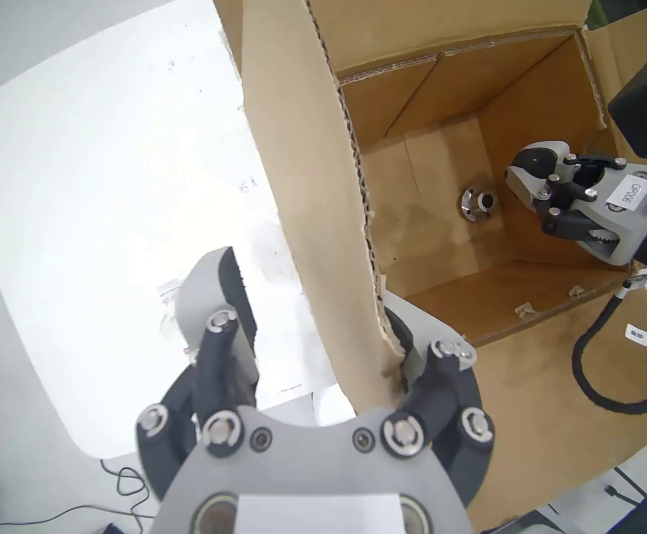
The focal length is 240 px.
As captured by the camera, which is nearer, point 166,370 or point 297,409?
point 166,370

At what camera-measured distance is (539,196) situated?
0.616 ft

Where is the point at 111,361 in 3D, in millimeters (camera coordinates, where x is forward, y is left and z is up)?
(342, 301, -134)

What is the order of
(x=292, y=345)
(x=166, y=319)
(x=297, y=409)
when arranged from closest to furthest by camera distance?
(x=166, y=319)
(x=292, y=345)
(x=297, y=409)

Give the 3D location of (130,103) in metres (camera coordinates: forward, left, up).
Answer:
(0.312, 0.255, 0.231)

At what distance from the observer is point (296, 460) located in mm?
55

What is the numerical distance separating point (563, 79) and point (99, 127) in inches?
22.06

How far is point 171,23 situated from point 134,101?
4.81 inches

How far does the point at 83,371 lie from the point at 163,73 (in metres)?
0.447

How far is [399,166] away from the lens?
0.338 meters

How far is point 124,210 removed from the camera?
325 millimetres

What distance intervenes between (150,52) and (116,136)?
0.126m

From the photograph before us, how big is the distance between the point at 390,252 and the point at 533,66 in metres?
0.263

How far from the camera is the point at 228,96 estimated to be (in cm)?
31.9

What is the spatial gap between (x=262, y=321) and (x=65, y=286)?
0.292 meters

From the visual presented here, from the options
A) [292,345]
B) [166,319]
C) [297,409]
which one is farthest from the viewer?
[297,409]

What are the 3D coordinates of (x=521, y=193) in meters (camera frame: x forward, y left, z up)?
(0.210, -0.189, 0.070)

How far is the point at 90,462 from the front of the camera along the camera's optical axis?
0.967 m

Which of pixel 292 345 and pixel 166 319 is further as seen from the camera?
pixel 292 345

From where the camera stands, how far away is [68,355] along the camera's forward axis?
1.105 feet

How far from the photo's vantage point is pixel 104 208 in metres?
0.323

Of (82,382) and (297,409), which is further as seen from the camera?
(297,409)

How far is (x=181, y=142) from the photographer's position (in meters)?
0.321
